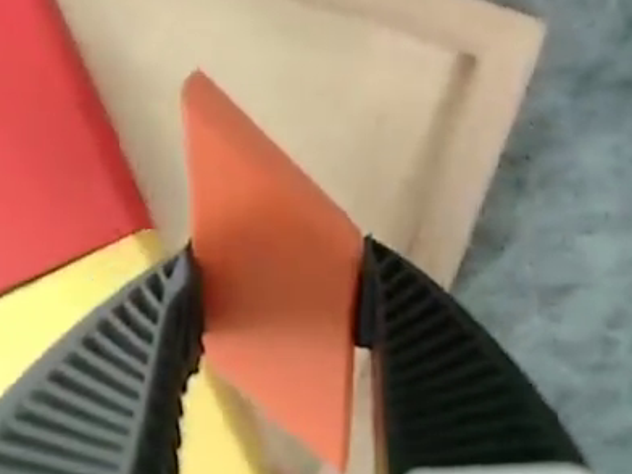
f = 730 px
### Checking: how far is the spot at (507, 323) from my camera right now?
145 millimeters

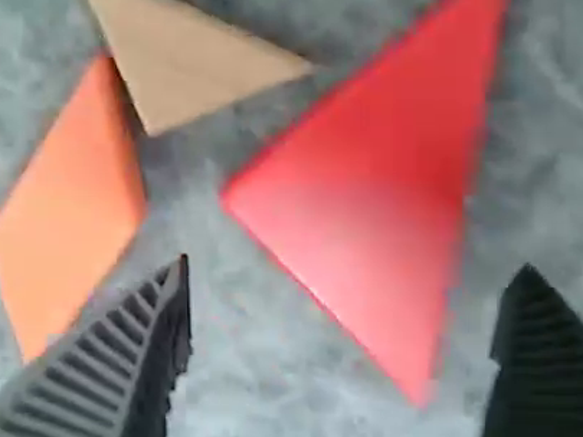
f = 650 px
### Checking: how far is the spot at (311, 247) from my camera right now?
131 millimeters

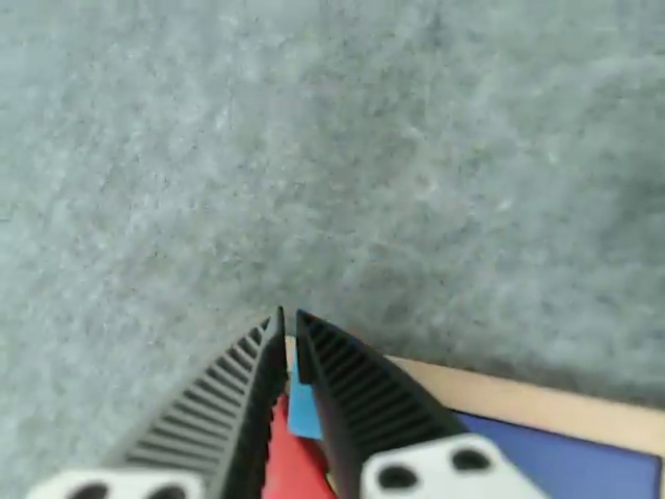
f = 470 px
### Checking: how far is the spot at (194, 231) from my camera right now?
172 millimeters

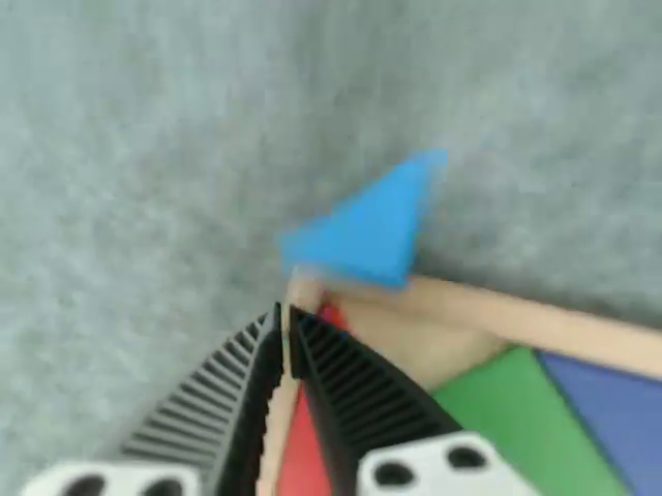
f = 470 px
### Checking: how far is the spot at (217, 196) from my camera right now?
142 millimeters

